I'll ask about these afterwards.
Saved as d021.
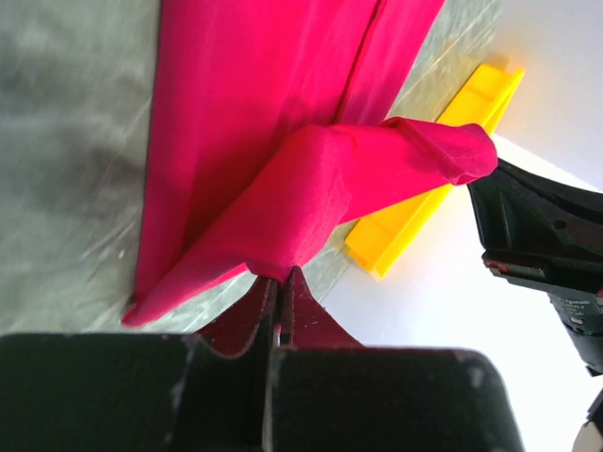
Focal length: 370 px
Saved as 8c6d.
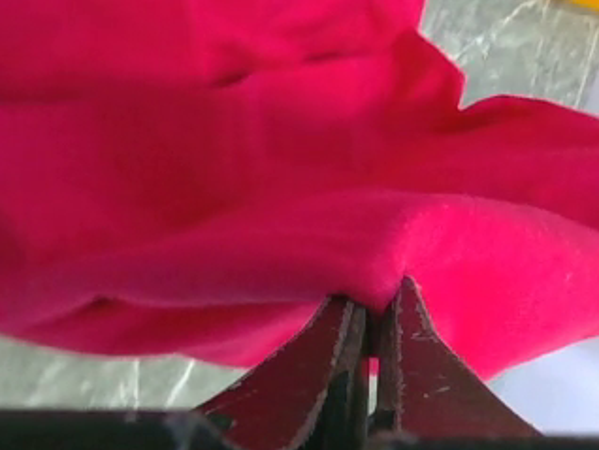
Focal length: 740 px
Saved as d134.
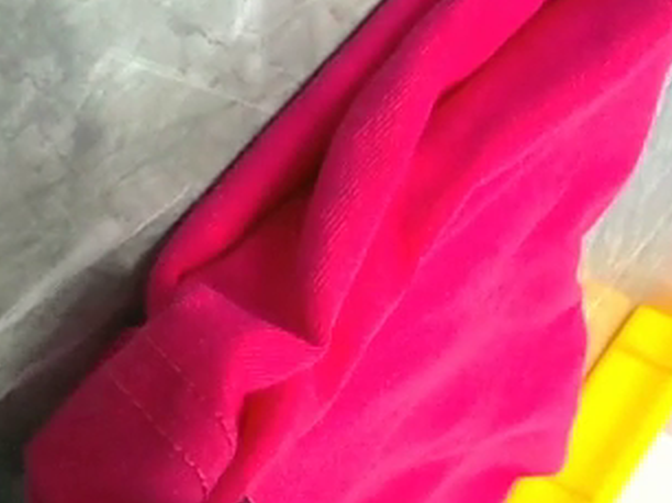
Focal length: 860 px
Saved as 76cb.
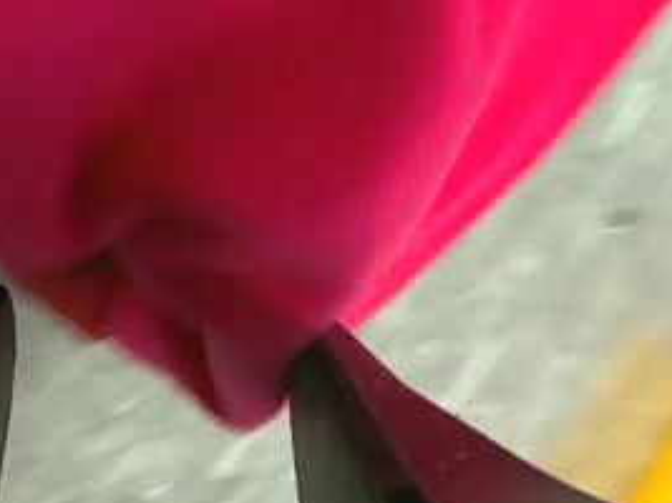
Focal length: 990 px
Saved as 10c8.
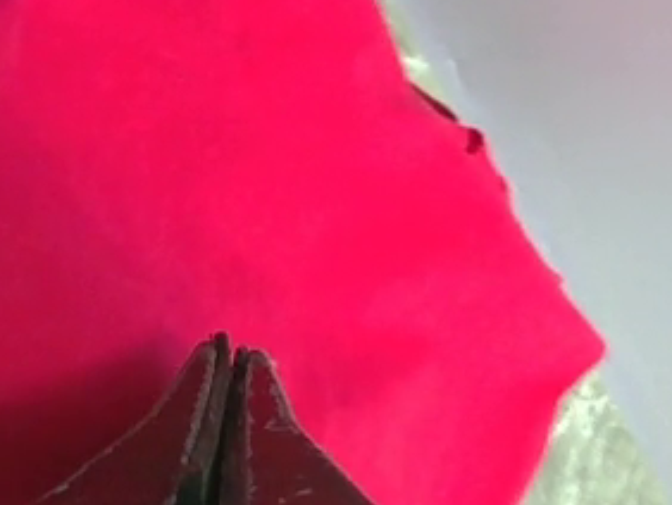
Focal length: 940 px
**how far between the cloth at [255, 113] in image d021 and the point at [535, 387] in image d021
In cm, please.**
about 71.5 cm

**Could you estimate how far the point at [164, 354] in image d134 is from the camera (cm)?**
about 11.7 cm

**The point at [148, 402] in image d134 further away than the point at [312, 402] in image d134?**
no

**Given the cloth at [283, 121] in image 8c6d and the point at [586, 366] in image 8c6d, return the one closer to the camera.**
the cloth at [283, 121] in image 8c6d

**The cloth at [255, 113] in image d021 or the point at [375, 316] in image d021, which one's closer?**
the cloth at [255, 113] in image d021

